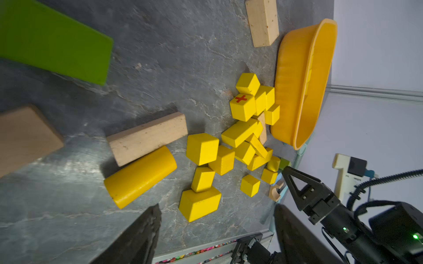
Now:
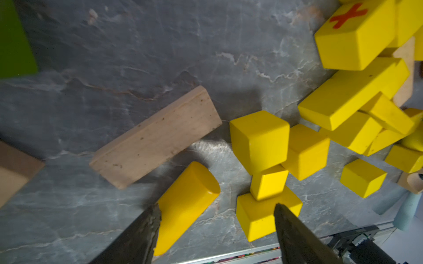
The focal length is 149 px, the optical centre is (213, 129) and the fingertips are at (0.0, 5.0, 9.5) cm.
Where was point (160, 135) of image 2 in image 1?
[156, 133]
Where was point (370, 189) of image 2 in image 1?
[253, 191]
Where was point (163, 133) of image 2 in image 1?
[158, 132]
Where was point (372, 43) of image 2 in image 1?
[248, 111]
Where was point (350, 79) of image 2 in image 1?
[242, 125]
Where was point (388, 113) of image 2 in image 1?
[257, 144]
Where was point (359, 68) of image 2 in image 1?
[245, 120]
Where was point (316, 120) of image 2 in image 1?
[229, 142]
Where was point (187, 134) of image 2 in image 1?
[169, 136]
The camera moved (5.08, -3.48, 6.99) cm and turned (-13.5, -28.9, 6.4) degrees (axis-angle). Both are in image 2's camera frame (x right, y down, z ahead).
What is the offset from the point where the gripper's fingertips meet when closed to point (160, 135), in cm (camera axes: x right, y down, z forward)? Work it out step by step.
Same point in image 1: (156, 133)
Lens distortion: small
Without the rotation = (156, 133) rotated by (13.5, 28.9, -6.4) degrees = (233, 100)
Shift in x = 233 - 160 = 73 px
Pixels from centre = 233 - 213 = 20 px
Depth = (focal length * move right - pixels from centre * move ahead) / shift = (149 * 5.08 - 20 * 6.99) / 73 = (756.92 - 139.8) / 73 = 617.12 / 73 = 8.5 cm
Right of the camera = (x - centre x) * depth / focal length = (160 - 213) * 8.5 / 149 = -3.0 cm
Down from the camera = (y - centre y) * depth / focal length = (135 - 129) * 8.5 / 149 = 0.3 cm
From the fingertips = (right, down, depth) - fingertips = (-3.0, 0.3, 8.5) - (0.0, 5.0, 9.5) = (-3.0, -4.7, -1.0) cm
Would closing now pinch that exact spot? no
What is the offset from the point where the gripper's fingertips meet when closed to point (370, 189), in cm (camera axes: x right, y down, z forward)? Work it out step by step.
Same point in image 1: (253, 191)
Lens distortion: small, but non-square pixels can throw off triangulation
Depth ≈ 18.6 cm
Right of the camera ≈ 19.7 cm
Down from the camera ≈ 7.0 cm
From the fingertips = (right, down, depth) - fingertips = (19.7, 7.0, 18.6) - (0.0, 5.0, 9.5) = (19.7, 2.0, 9.1) cm
Would closing now pinch that exact spot? no
